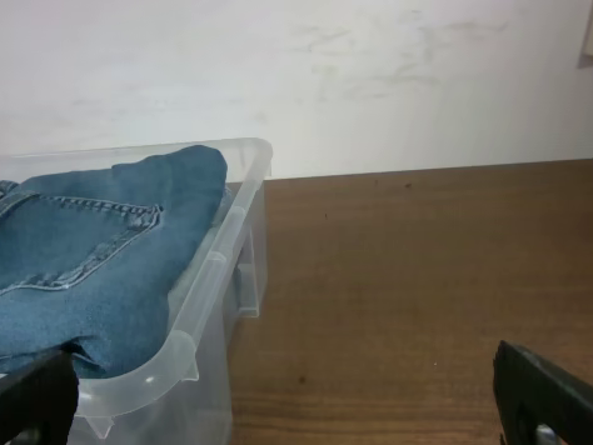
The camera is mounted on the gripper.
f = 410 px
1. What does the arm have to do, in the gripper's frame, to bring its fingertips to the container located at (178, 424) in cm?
Travel 4.4 centimetres left, 9.8 centimetres down and 6.5 centimetres forward.
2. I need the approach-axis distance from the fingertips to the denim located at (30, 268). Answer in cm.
Looks like 15.6 centimetres.
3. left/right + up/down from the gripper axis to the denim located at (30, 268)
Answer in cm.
The in-plane displacement from the gripper axis to the denim located at (30, 268) amounts to 15.7 centimetres left and 6.6 centimetres down.
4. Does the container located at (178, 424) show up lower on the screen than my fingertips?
Yes.
